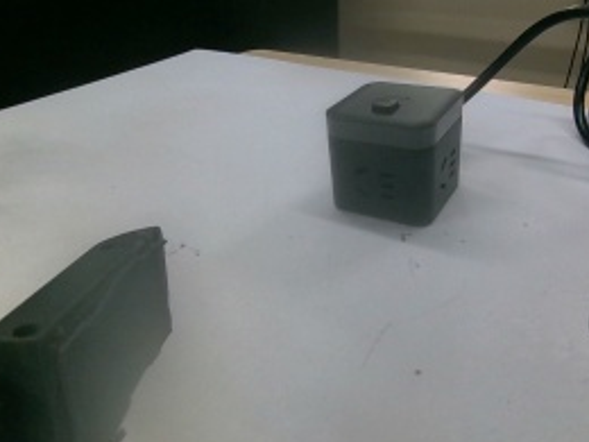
Operator: What distance separates the cube located at (395, 150) from the camera?
A) 23.7 cm
B) 7.5 cm
C) 13.3 cm
D) 42.2 cm
Robot: A) 23.7 cm
Operator: Find the depth of the spot at pixel (21, 57).
A) 51.1 cm
B) 77.6 cm
Robot: B) 77.6 cm
Operator: how far away is the spot at pixel (75, 381) from the camera in this shot
A) 6.6 cm
B) 13.1 cm
C) 25.8 cm
D) 50.9 cm
Robot: A) 6.6 cm
Operator: Which is closer to where the photo was taken from, the spot at pixel (189, 347) or the spot at pixel (374, 53)?
A) the spot at pixel (189, 347)
B) the spot at pixel (374, 53)
Robot: A) the spot at pixel (189, 347)
Operator: Checking: how far is the spot at pixel (334, 153) from my camera right now?
A) 14.7 cm
B) 26.0 cm
Robot: B) 26.0 cm
Operator: How far is the spot at pixel (440, 332) from where the picture was taken?
A) 10.5 cm
B) 5.7 cm
C) 19.3 cm
D) 35.4 cm
Robot: C) 19.3 cm
